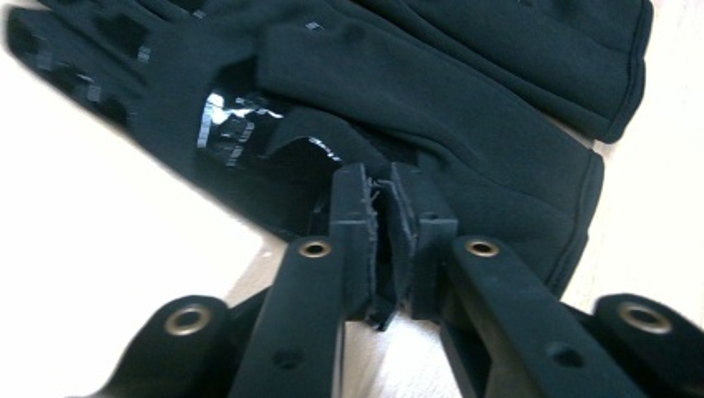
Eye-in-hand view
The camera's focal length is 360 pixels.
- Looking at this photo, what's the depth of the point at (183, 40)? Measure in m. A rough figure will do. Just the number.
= 0.11
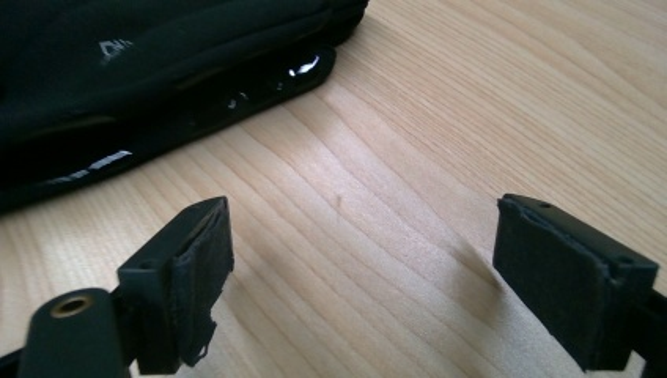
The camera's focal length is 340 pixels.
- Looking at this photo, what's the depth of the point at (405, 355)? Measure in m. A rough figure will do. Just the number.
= 0.10
